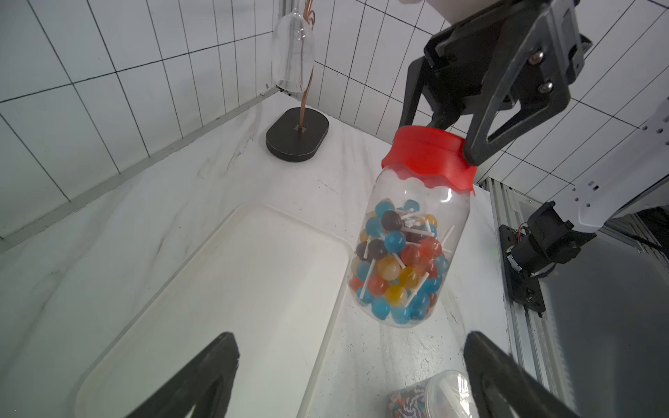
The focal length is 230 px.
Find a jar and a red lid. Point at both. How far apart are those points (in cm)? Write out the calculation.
Jar: pixel (416, 212), depth ≈ 15.7 cm
Red lid: pixel (426, 148), depth ≈ 15.6 cm
Difference across the image ≈ 4.0 cm
Depth difference = 15.7 - 15.6 = 0.1 cm
Distance = √(difference across the image² + depth difference²) = √(4.0² + 0.1²) = 4.0 cm
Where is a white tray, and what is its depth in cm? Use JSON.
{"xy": [259, 285], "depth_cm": 33.6}
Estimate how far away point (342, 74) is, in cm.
70.6
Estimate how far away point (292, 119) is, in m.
0.592
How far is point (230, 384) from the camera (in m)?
0.092
